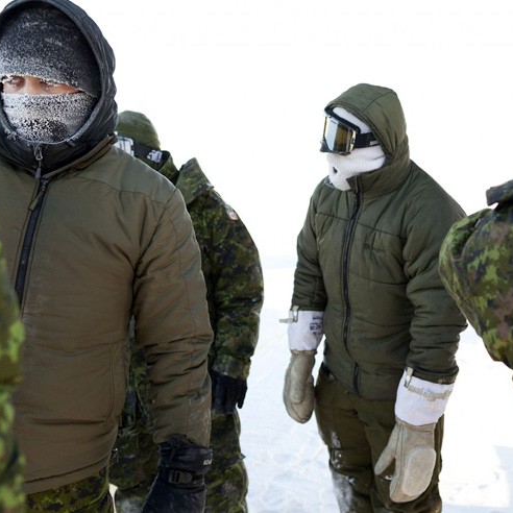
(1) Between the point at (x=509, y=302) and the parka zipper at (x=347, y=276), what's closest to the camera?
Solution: The point at (x=509, y=302) is closer.
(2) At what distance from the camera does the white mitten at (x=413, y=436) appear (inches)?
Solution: I'd estimate 107.6 in.
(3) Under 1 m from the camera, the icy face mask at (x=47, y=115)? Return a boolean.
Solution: false
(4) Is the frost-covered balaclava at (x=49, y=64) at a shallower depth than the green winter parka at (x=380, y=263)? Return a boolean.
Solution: true
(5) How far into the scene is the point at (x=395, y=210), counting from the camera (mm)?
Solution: 2824 mm, roughly.
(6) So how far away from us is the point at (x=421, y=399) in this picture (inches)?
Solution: Close to 106.6 in.
